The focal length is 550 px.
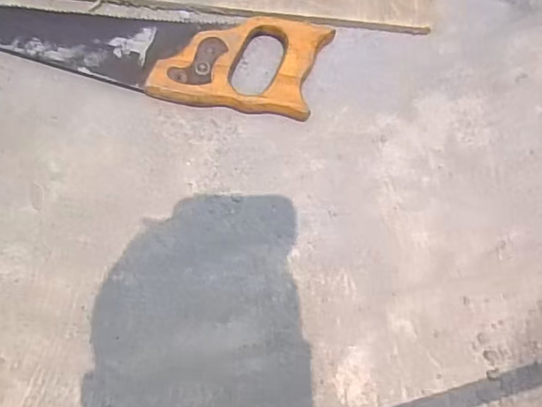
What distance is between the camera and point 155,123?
49.7 cm

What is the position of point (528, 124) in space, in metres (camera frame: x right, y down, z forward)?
(0.242, -0.076, 0.549)

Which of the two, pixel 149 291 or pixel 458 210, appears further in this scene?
pixel 458 210

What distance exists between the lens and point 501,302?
48.8 centimetres

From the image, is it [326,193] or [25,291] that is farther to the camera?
[326,193]

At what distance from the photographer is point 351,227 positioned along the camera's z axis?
1.612 feet

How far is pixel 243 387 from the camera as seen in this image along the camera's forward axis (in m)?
0.44

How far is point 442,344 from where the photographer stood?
18.51 inches

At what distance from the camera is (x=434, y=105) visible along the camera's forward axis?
0.54 meters

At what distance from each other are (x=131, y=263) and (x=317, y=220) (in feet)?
0.54

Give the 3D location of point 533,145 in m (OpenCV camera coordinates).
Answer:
(0.242, -0.055, 0.541)

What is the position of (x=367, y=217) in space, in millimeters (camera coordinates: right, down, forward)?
(83, 11, 495)

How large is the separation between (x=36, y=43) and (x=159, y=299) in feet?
0.87

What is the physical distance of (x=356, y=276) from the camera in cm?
47.9

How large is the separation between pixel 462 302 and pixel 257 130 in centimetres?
22.6

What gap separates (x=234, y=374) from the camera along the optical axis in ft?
1.46

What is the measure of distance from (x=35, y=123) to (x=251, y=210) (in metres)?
0.21

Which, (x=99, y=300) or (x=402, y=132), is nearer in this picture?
(x=99, y=300)

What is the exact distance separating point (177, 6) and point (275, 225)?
23.9cm

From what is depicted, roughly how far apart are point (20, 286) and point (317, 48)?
0.34 metres

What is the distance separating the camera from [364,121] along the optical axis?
20.66 inches
